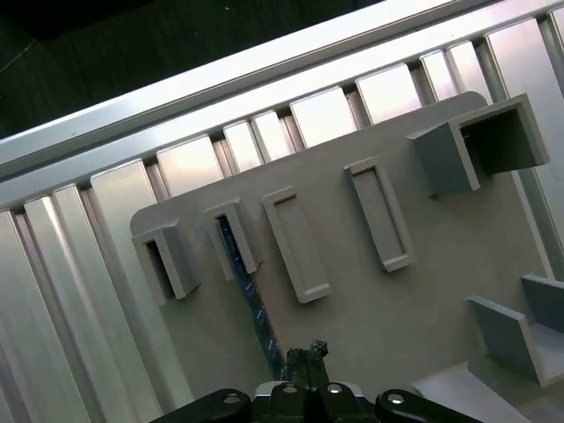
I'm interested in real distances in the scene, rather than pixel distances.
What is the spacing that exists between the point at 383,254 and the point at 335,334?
52mm

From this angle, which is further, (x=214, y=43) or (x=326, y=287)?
(x=214, y=43)

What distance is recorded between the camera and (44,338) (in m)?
0.193

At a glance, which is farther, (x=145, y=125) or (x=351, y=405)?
(x=145, y=125)

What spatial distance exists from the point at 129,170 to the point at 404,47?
16.9 centimetres

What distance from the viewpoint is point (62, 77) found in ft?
3.283

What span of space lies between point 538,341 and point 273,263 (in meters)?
0.142

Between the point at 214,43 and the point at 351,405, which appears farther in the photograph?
the point at 214,43

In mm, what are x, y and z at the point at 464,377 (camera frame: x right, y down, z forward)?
(98, 86, 184)

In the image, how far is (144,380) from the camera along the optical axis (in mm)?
195

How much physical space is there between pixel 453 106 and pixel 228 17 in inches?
39.30

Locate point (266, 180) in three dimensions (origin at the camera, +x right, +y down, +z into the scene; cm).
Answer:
(-0.8, -1.9, 18.9)

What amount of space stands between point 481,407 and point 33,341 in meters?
0.234

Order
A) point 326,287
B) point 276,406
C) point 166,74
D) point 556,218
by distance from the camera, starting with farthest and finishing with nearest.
point 166,74 > point 556,218 > point 326,287 > point 276,406

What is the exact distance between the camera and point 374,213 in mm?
181

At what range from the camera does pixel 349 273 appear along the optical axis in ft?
0.625

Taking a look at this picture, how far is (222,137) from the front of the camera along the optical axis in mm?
198

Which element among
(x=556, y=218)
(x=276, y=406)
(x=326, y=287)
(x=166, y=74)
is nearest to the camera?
(x=276, y=406)

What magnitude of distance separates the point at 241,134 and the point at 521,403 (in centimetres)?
21.8

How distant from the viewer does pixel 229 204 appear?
16.6cm

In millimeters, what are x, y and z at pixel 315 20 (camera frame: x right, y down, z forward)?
(103, -573, 1015)

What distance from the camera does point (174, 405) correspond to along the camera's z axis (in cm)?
19.5

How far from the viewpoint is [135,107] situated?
19.2cm
